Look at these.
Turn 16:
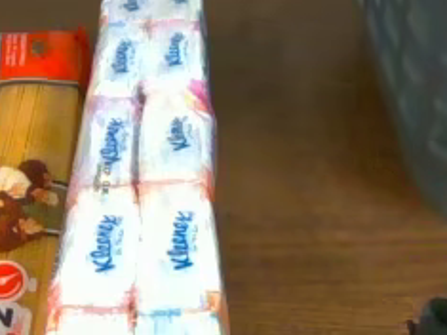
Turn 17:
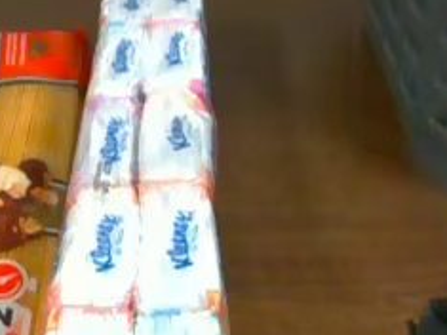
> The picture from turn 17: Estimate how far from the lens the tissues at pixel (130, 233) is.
It's 21.1 centimetres away.
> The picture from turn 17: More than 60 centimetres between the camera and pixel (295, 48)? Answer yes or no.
No
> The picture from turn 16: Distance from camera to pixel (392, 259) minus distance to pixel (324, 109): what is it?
My estimate is -7.4 centimetres.
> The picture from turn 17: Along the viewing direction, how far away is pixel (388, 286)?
It's 28.4 centimetres away.
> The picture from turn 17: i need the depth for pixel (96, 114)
Approximately 25.8 centimetres.
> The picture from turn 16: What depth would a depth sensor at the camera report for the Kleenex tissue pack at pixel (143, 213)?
Around 21.7 centimetres.
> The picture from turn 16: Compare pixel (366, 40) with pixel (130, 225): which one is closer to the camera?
That's pixel (130, 225).
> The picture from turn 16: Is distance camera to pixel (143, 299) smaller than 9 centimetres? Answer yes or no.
No
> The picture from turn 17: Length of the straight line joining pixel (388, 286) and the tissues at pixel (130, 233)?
My estimate is 12.8 centimetres.
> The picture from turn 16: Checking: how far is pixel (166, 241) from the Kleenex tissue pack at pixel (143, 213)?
That's roughly 1.5 centimetres.
